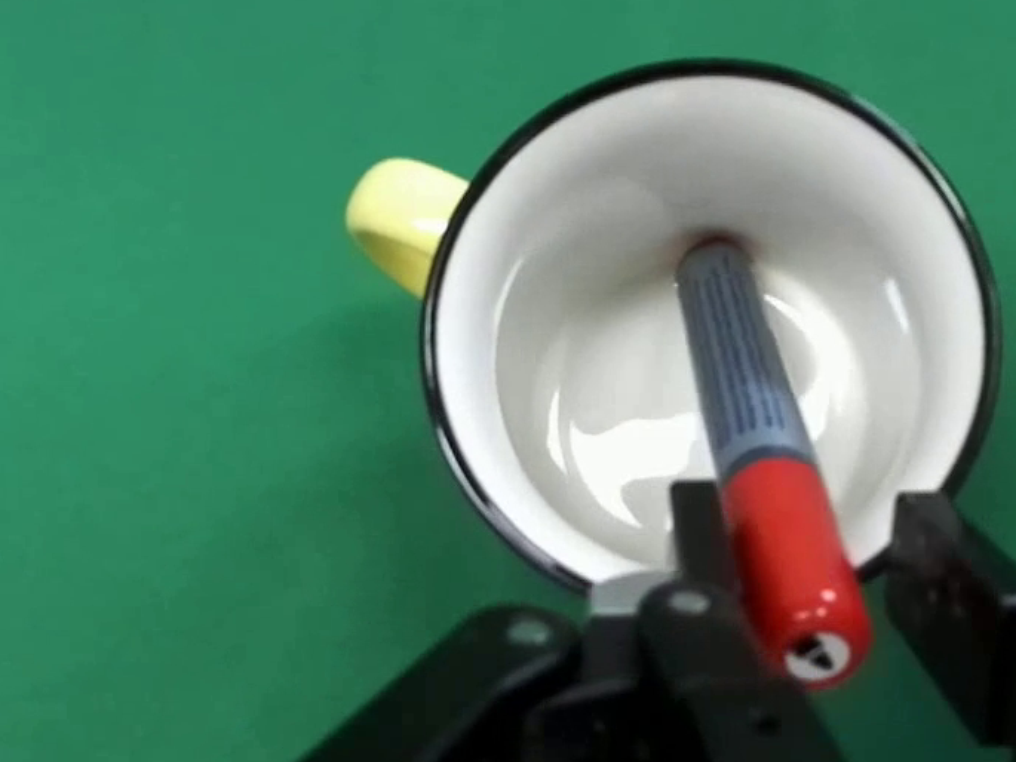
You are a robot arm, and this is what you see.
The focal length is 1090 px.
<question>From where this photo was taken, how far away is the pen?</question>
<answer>about 17.1 cm</answer>
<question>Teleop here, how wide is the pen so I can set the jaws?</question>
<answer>about 1.6 cm</answer>
